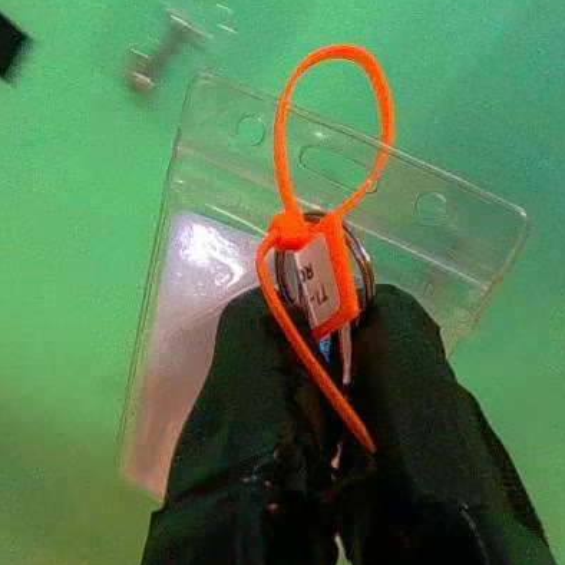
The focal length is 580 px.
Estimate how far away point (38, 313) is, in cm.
16.6
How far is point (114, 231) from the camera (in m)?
0.155
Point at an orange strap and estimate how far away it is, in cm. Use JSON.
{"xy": [291, 233], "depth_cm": 8.5}
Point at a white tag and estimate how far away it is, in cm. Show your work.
Pixel: (313, 260)
Opposite edges: (307, 244), (326, 320)
Span in the image = √((326 − 307)² + (320 − 244)²) = 78 px
Physical span ≈ 1.1 cm
Depth = focal length × physical span / span in the image = 580 × 1.1 / 78 = 8.2 cm
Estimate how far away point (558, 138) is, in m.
0.125
